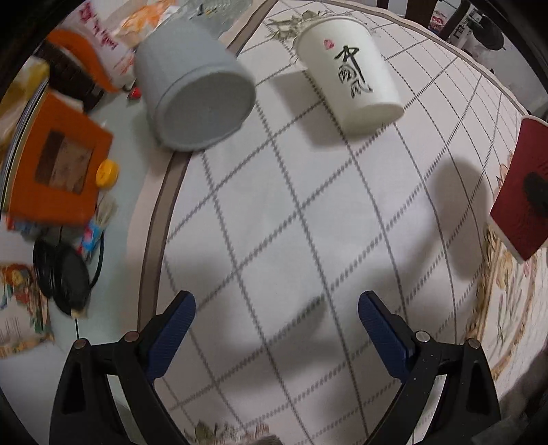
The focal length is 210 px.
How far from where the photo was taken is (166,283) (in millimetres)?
150

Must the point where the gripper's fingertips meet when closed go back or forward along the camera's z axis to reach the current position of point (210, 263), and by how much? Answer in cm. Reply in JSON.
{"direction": "forward", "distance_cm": 1.9}

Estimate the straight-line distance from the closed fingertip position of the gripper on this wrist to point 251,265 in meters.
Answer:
0.026

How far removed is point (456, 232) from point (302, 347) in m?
0.166

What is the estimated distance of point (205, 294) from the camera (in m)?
0.148

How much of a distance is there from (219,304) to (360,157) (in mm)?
156

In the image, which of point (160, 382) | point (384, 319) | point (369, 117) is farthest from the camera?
point (160, 382)

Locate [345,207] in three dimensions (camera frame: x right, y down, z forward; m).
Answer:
(0.051, -0.017, 0.147)

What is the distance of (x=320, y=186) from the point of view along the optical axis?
149mm

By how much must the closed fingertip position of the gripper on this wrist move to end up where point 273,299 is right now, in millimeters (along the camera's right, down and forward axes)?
(-1, 13, 14)

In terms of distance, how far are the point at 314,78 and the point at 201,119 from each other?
95mm

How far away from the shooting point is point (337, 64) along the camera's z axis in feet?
0.343

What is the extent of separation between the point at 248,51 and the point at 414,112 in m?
0.187

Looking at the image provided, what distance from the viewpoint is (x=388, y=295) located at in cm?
13.9

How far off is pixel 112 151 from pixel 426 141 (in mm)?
328

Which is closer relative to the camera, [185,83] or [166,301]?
[185,83]

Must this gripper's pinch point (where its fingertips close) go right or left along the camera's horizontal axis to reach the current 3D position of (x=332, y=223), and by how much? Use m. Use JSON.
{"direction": "right", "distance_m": 0.041}

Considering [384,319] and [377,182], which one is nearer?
[384,319]

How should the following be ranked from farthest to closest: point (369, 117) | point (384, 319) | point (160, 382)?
point (160, 382), point (369, 117), point (384, 319)

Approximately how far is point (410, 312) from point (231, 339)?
14.4cm

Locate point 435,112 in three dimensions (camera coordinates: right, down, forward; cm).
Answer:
(17.1, -12.7, 14.8)

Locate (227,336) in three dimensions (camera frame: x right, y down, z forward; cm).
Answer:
(-3.7, 8.0, 14.4)

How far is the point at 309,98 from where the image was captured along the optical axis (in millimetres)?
157

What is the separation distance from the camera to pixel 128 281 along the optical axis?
153mm

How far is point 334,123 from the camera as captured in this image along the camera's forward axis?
15.3 centimetres

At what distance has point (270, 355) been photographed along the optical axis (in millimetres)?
140
